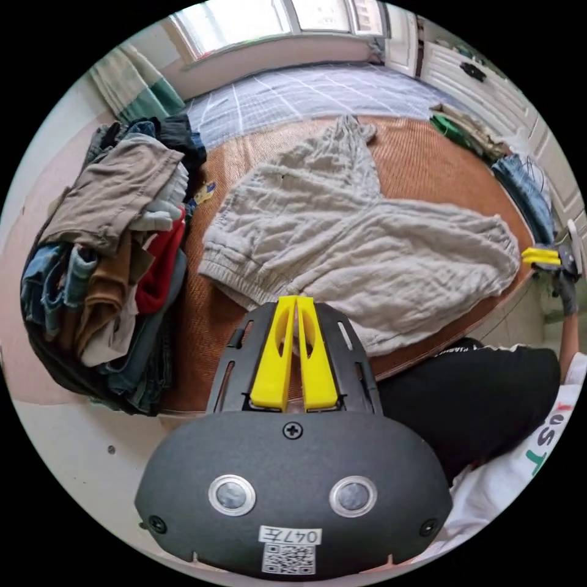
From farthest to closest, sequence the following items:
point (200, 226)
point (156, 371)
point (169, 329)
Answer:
point (200, 226), point (169, 329), point (156, 371)

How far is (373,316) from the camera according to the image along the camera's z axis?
518mm

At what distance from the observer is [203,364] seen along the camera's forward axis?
587 mm

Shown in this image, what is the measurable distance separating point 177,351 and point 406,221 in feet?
3.500

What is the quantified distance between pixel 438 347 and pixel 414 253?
377 mm

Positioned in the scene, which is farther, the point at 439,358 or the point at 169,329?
the point at 169,329

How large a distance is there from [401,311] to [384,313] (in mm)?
62

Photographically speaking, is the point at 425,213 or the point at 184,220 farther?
the point at 184,220

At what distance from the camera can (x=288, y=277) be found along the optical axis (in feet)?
1.884

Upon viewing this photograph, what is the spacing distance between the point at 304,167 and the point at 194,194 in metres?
0.677

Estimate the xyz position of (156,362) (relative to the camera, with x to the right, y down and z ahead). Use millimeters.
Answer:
(-541, 250, 505)

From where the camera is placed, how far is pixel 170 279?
1.720 ft

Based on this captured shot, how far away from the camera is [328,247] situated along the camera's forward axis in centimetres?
58.3

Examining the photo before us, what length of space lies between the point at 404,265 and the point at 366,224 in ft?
0.653

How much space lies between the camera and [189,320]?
24.65 inches

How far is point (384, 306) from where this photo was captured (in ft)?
1.671

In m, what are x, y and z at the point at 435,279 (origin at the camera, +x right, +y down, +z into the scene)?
(0.492, -0.065, 0.490)

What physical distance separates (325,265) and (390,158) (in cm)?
87.1

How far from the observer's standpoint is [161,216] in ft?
1.045

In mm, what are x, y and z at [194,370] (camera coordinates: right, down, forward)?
(-409, 295, 586)

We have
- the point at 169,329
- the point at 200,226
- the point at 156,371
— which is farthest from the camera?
the point at 200,226

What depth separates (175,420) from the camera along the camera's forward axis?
21.58 inches

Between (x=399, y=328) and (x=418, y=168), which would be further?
(x=418, y=168)
